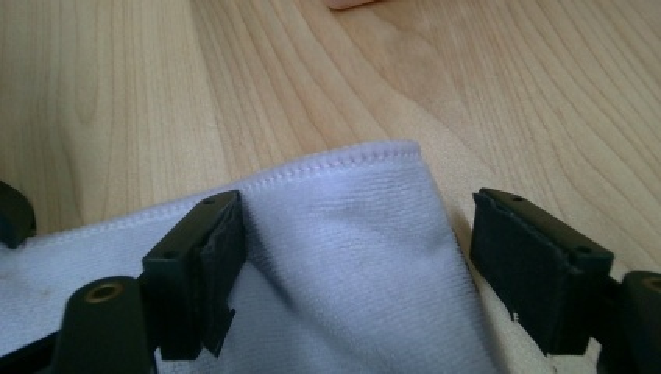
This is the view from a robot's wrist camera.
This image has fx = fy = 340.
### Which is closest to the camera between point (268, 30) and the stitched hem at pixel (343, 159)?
the stitched hem at pixel (343, 159)

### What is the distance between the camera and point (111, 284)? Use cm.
6.0cm

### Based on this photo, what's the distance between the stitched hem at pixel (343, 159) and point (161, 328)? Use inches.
2.2in

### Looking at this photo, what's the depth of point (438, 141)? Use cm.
11.6cm

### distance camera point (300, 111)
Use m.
0.122m

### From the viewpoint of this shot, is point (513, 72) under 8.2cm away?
no

